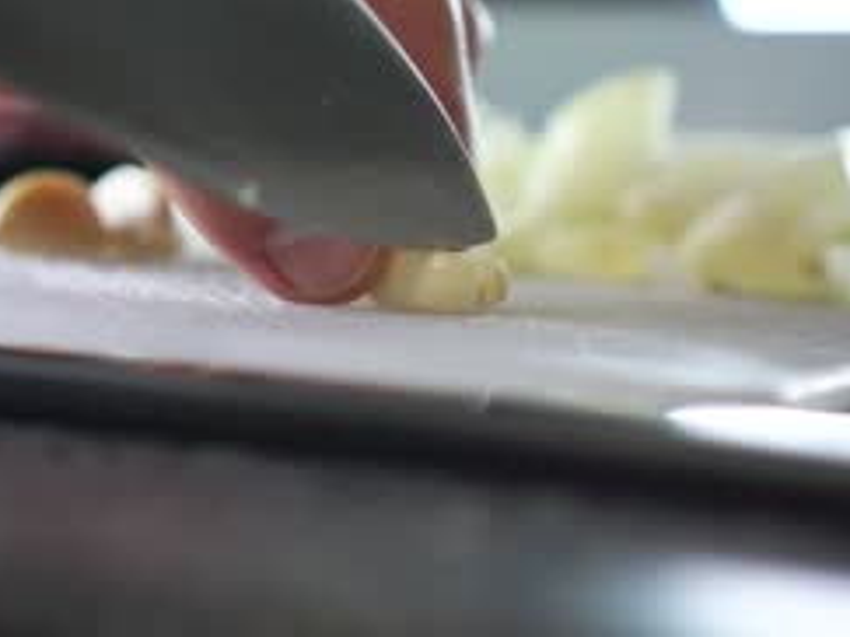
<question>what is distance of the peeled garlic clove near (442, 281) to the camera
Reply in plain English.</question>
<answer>Its depth is about 18.9 inches.</answer>
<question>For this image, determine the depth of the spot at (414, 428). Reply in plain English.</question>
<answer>It's about 15.2 inches away.</answer>
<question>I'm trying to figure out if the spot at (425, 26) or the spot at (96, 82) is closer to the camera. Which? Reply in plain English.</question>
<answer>Closer: the spot at (96, 82)</answer>
